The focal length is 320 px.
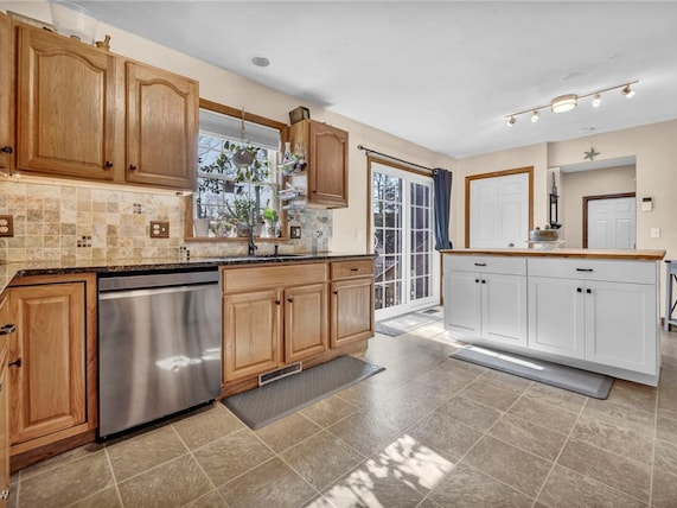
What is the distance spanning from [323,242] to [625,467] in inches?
108

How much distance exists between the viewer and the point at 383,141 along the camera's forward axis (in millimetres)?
4437

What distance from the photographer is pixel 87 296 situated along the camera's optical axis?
157 cm

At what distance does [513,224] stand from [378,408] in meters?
4.23

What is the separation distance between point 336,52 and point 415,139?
254cm

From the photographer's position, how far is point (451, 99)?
3.47m

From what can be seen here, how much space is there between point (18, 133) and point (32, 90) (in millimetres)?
241

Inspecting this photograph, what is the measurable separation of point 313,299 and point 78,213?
5.65 ft

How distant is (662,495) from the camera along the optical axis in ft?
4.76

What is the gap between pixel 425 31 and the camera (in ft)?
7.62

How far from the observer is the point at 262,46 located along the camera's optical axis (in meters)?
2.42

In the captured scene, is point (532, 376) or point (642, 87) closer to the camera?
point (532, 376)

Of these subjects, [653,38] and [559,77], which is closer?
[653,38]

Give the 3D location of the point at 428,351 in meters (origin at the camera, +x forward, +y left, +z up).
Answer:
(3.17, -0.86, -0.95)

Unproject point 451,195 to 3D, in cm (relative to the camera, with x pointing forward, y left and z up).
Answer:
(568, -193, 101)

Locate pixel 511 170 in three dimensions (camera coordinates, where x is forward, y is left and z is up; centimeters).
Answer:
(524, -272, 132)

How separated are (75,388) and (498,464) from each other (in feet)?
7.02

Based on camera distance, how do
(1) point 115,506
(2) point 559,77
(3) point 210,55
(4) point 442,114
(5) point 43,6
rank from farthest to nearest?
(4) point 442,114 > (2) point 559,77 > (3) point 210,55 > (5) point 43,6 > (1) point 115,506

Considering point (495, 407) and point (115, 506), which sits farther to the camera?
point (495, 407)

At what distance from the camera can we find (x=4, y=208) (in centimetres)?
174

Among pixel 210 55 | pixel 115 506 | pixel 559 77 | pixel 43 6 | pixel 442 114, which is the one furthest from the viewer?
pixel 442 114

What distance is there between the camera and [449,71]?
2909 millimetres

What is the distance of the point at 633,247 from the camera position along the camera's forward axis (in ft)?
17.3
